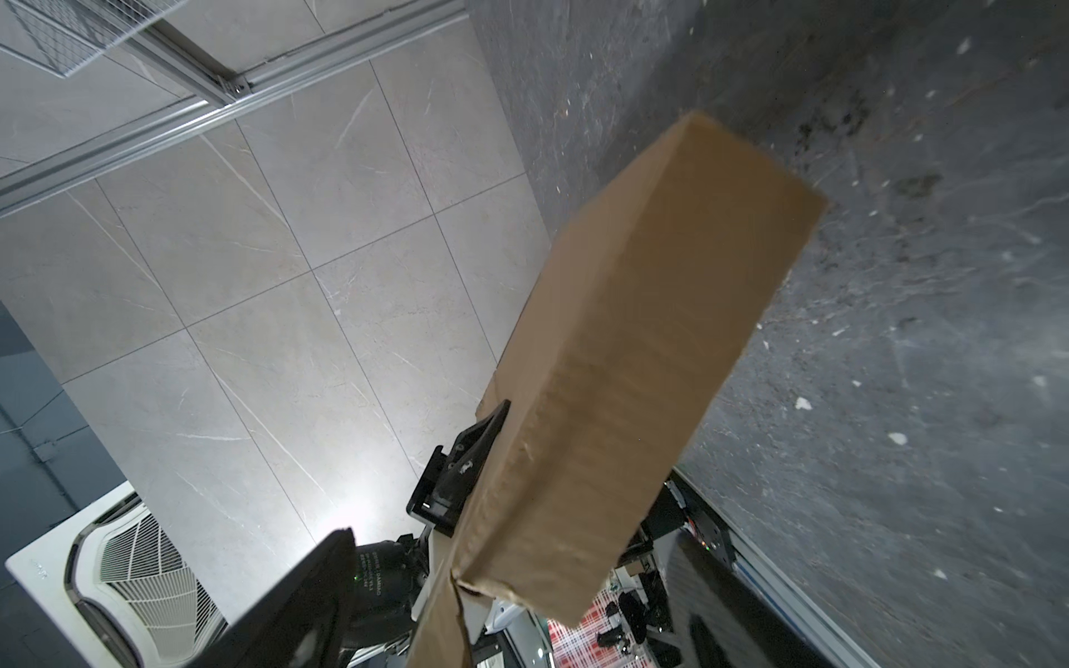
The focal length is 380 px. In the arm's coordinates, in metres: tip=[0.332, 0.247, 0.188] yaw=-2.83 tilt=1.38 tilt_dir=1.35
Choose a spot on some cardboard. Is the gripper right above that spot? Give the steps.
Cardboard: at (673, 256)
Where the gripper would land: right of the image
Error right in the image ≈ -0.052 m
Error up in the image ≈ -0.014 m
Image right, in the arm's axes = (cos(yaw), sin(yaw)) = (cos(-2.83), sin(-2.83)) = (-0.952, -0.307)
Image up, in the arm's axes = (-sin(yaw), cos(yaw)) = (0.307, -0.952)
Move = error right * image right + error up * image up = -0.052 * (-0.952, -0.307) + (-0.014) * (0.307, -0.952) = (0.045, 0.029) m
New position = tip + move = (0.332, 0.247) + (0.045, 0.029) = (0.377, 0.276) m
Distance to move = sqrt(0.045^2 + 0.029^2) = 0.054 m
Lined up (within 0.02 m)? 0.054 >= 0.02, so no
